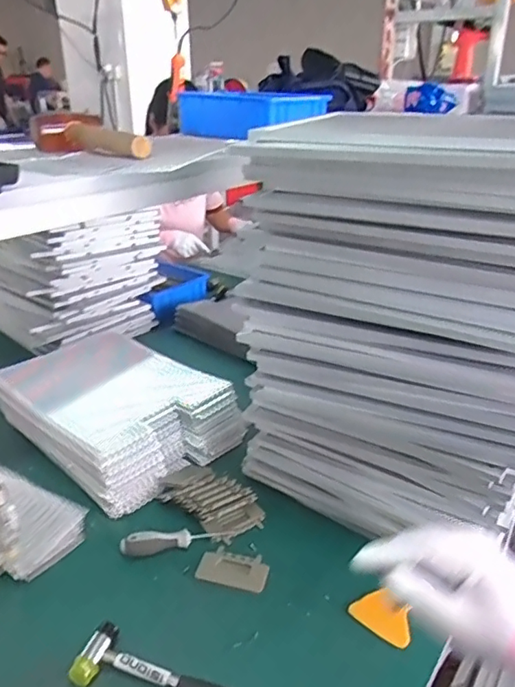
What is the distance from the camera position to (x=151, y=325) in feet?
4.281

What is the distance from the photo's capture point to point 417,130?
75.1 cm

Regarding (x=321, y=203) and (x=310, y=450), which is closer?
(x=321, y=203)

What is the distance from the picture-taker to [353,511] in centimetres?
71.5

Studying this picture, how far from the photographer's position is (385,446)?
2.106ft

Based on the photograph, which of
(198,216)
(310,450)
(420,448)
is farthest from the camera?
(198,216)

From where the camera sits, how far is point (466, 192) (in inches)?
18.46

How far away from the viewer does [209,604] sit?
64.0 centimetres

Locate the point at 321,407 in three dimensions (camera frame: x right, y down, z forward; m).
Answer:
(0.076, 0.076, 0.652)

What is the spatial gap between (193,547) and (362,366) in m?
0.335

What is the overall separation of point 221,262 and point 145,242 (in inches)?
23.77

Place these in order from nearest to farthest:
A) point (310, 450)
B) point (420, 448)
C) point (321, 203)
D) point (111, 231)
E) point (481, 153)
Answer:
1. point (481, 153)
2. point (321, 203)
3. point (420, 448)
4. point (310, 450)
5. point (111, 231)

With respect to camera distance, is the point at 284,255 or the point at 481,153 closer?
the point at 481,153

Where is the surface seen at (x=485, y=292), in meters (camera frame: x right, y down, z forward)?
(0.206, -0.046, 0.493)

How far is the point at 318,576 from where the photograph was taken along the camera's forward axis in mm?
677

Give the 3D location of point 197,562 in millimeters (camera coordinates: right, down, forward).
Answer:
(-76, 278, 691)

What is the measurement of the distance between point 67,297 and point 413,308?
2.629 feet

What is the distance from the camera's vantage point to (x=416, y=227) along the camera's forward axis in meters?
0.499

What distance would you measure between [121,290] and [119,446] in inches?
21.39

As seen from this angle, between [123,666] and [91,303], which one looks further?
[91,303]

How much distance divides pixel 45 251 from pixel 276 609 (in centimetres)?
78.7

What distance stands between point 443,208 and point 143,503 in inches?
21.82

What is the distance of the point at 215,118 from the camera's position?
38.13 inches
